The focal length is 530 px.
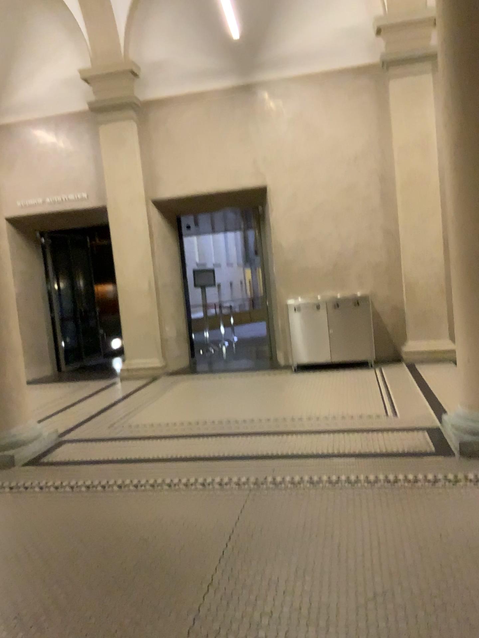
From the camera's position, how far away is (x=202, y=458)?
432cm

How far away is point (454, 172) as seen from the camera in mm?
3879

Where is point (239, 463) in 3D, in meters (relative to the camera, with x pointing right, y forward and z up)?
(0.01, 4.12, -1.17)

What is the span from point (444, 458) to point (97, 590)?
8.28ft

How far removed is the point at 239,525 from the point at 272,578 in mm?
582

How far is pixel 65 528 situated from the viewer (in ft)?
10.7

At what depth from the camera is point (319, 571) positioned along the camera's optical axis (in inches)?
100

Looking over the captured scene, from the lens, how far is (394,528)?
2881mm

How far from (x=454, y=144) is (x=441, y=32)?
0.85 m

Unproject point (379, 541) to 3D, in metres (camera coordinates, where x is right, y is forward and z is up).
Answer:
(0.73, 2.77, -1.19)

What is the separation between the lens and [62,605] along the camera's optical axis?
246 cm

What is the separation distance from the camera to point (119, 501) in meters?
3.61

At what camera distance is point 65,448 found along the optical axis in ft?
15.5

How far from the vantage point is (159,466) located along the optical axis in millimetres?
4215

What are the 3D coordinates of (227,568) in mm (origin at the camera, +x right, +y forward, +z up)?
(-56, 2645, -1271)

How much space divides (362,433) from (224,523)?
182cm
